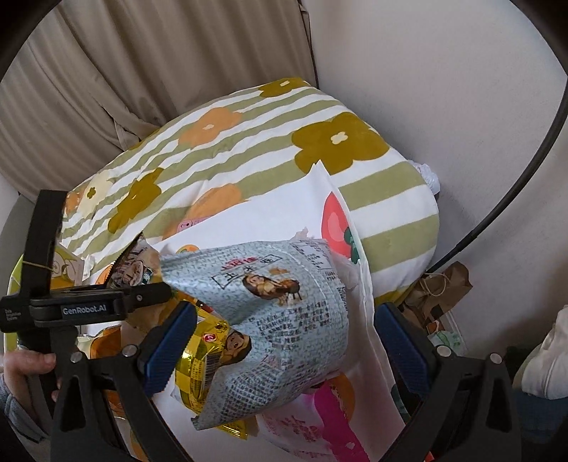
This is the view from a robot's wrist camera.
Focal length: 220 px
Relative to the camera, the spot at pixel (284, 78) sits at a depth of 97.8 cm.
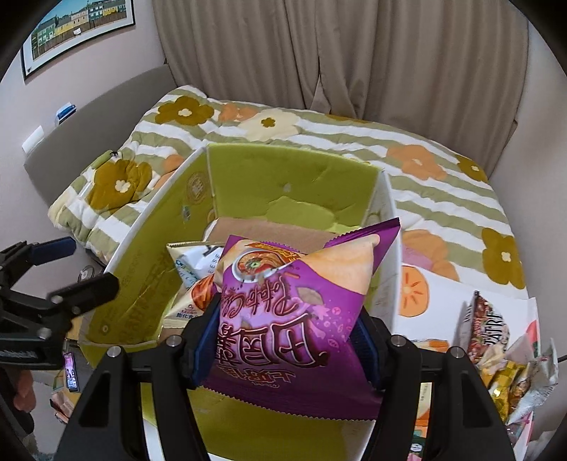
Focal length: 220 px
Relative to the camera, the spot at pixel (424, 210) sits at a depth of 60.4 cm.
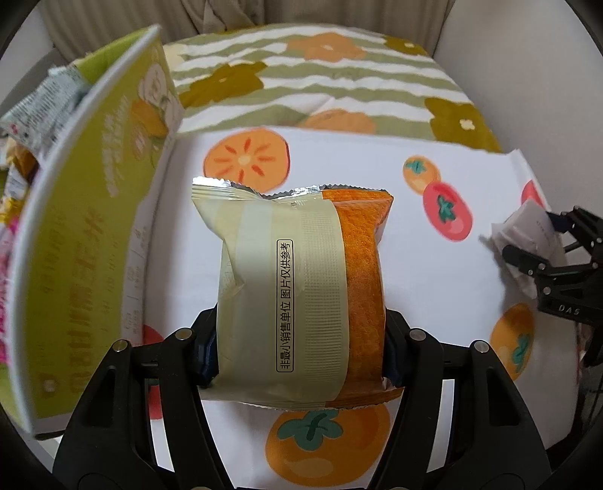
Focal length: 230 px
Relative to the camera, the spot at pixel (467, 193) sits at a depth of 19.2 cm.
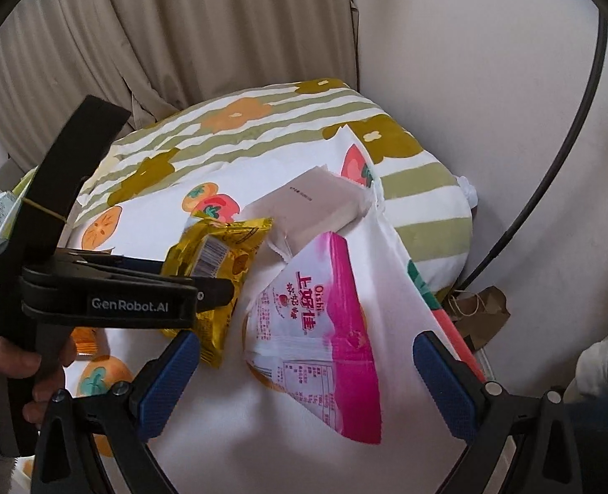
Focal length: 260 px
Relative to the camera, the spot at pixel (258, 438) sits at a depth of 12.7 cm.
